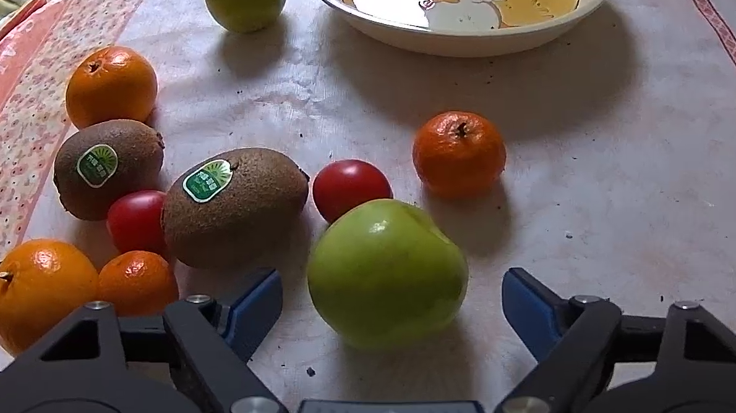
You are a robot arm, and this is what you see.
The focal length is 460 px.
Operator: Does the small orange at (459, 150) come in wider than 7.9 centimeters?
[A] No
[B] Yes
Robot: [A] No
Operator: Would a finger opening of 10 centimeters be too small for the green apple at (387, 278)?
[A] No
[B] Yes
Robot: [A] No
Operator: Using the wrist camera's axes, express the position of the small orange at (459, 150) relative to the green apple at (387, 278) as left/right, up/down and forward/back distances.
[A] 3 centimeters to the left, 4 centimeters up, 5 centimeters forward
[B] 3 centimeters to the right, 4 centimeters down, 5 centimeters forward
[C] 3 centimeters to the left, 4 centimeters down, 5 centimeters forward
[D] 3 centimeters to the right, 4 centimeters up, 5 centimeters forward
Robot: [D] 3 centimeters to the right, 4 centimeters up, 5 centimeters forward
